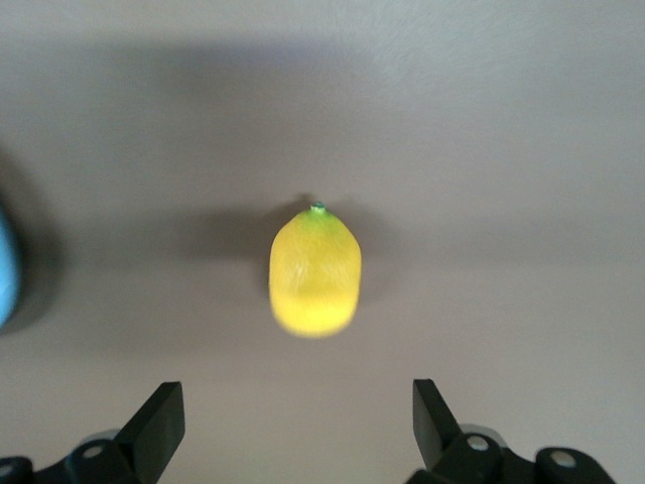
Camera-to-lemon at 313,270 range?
It's 234 millimeters away.
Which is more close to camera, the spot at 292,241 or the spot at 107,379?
Looks like the spot at 292,241.
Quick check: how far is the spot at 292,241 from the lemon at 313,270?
That's roughly 22 millimeters.
